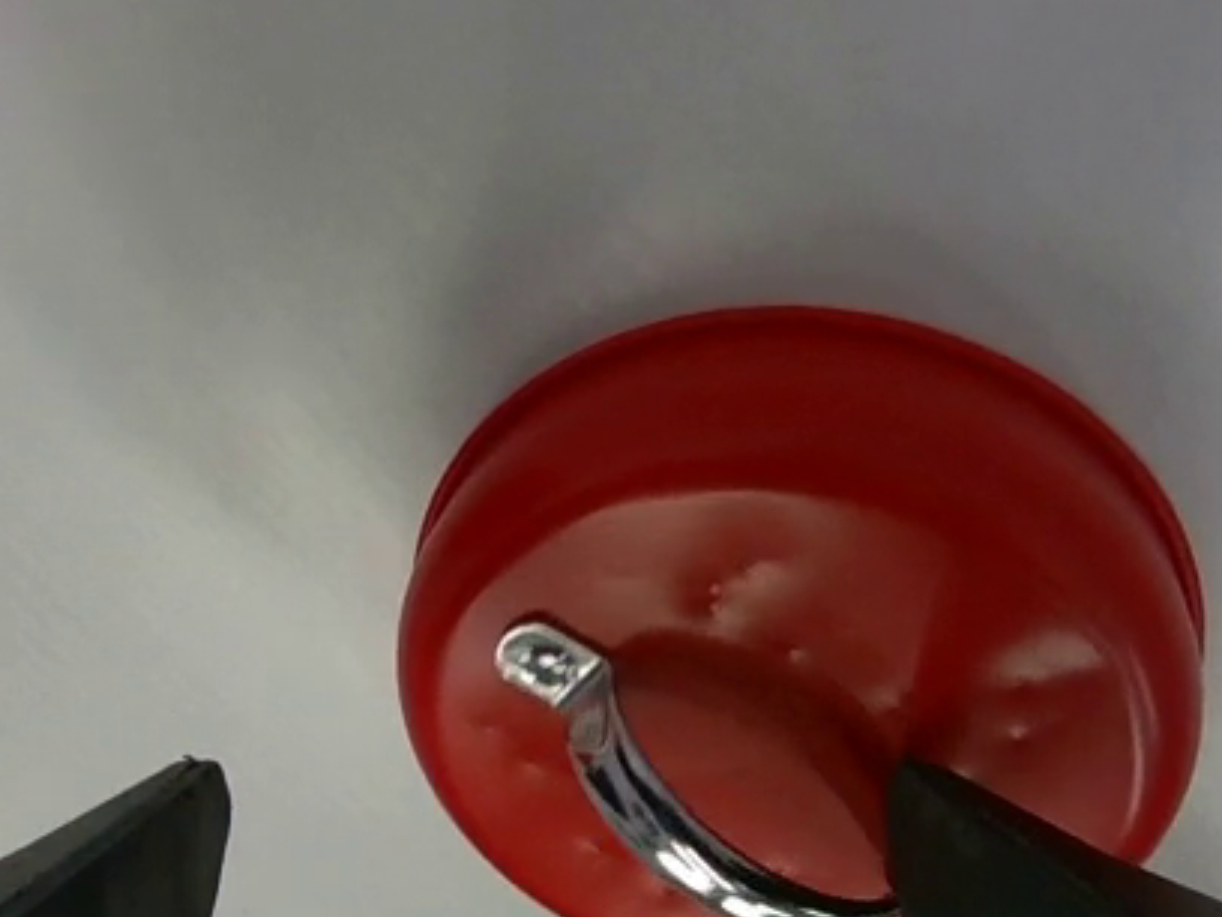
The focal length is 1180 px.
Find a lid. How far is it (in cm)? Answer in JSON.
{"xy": [849, 546], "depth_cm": 12.4}
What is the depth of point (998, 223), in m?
0.124
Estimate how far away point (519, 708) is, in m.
0.149
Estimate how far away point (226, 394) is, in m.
0.161
